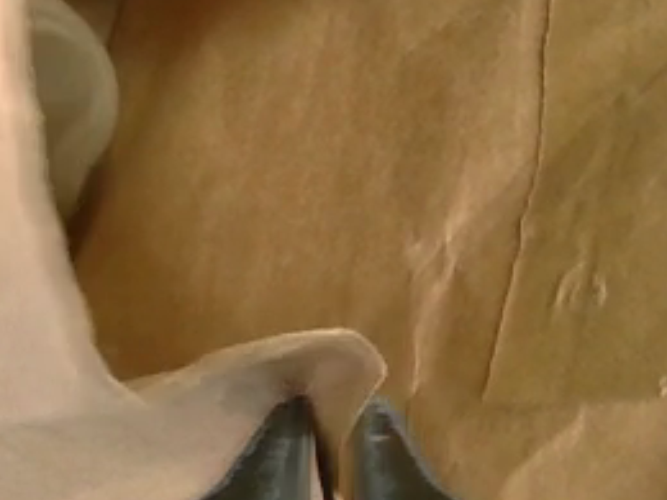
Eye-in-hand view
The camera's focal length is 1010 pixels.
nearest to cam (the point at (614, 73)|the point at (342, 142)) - the point at (614, 73)
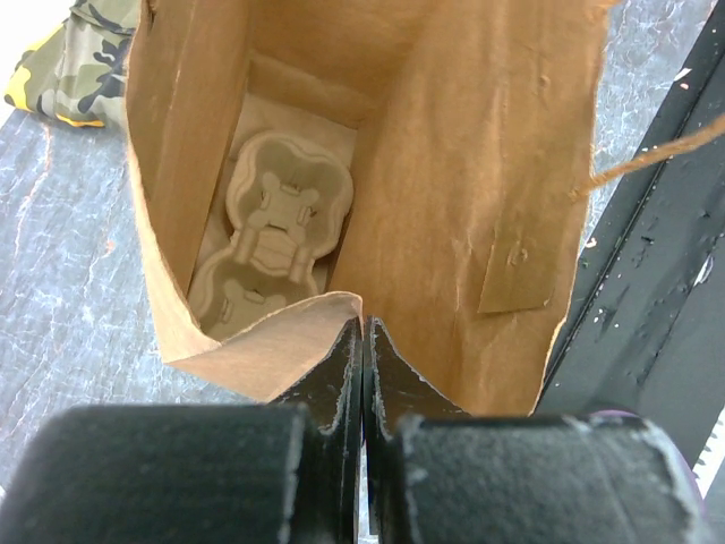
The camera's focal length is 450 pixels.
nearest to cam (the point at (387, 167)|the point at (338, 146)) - the point at (387, 167)
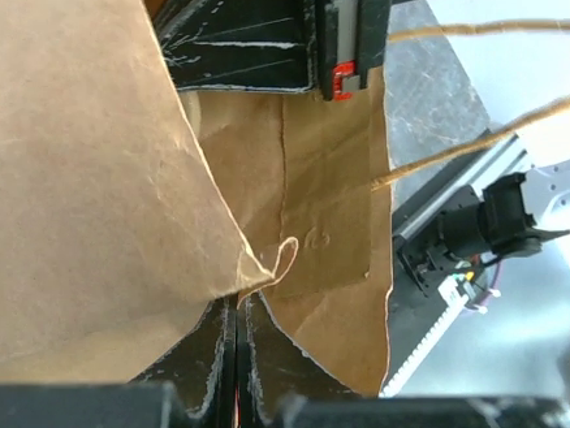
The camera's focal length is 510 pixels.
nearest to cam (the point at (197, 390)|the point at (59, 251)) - the point at (197, 390)
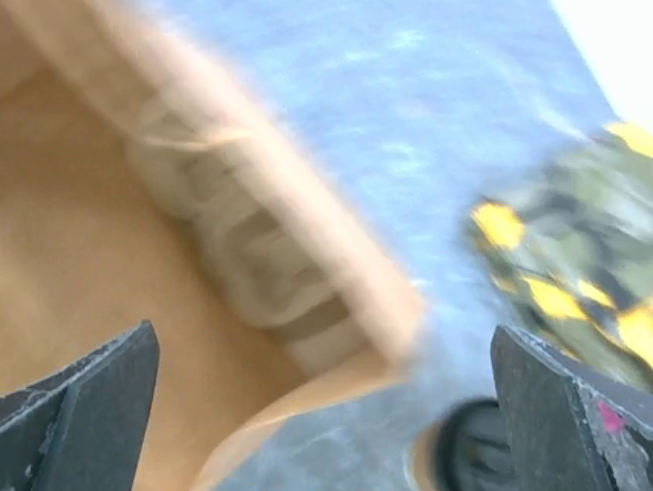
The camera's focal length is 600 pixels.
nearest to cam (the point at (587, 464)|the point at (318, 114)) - the point at (587, 464)
